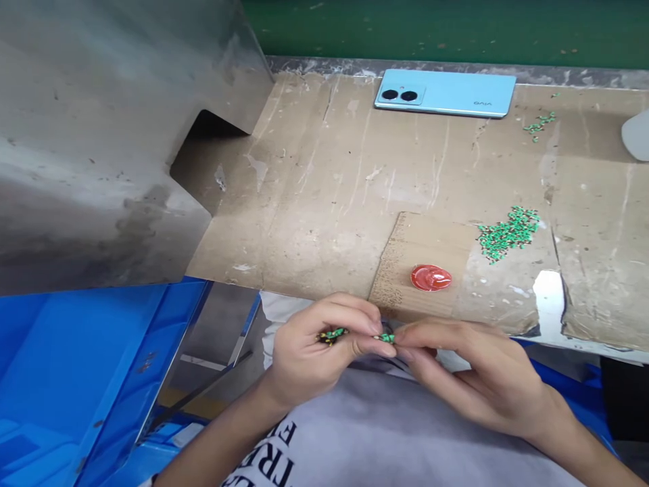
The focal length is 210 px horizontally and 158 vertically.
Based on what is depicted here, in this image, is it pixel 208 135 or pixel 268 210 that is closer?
pixel 268 210

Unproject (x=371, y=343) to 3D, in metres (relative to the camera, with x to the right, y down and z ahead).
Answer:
(0.034, 0.095, 0.147)

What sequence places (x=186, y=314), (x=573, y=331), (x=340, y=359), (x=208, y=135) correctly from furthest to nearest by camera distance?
(x=186, y=314) → (x=208, y=135) → (x=573, y=331) → (x=340, y=359)

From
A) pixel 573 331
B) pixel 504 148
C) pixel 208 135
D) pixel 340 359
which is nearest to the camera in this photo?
pixel 340 359

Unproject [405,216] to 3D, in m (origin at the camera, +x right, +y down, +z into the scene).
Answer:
(0.096, -0.041, 0.244)

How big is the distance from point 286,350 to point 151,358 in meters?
0.51

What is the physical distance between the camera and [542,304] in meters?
0.21

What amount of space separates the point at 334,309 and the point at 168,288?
415mm

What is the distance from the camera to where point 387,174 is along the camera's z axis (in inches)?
10.35

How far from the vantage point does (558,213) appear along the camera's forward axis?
8.71 inches

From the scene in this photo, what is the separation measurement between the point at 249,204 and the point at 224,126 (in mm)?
157

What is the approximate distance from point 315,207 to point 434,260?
6.49 inches

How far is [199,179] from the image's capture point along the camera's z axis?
307 millimetres

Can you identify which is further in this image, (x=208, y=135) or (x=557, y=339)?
(x=208, y=135)

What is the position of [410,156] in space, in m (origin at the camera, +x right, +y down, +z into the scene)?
(0.110, -0.145, 0.263)

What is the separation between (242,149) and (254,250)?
0.617 ft

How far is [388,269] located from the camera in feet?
0.78

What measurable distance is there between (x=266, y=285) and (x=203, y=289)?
341 millimetres

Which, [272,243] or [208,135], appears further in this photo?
[208,135]

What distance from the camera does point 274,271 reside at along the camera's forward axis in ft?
0.86

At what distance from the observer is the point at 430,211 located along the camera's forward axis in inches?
9.61

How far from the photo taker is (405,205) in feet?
0.83

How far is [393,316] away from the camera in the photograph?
22.7 cm
